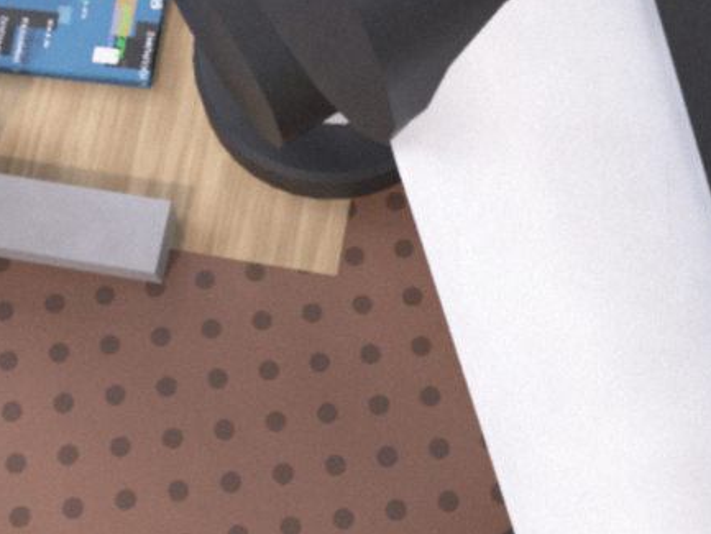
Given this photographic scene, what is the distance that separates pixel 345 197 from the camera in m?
0.607

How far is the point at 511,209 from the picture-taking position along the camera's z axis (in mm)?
310

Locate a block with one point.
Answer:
[59, 225]

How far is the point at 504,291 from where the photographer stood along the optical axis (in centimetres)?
31.8

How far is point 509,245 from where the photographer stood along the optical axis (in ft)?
1.026

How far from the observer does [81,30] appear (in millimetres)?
631

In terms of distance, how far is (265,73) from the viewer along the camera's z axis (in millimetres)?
476

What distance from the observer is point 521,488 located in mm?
339

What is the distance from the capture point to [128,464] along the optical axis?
1.905 ft
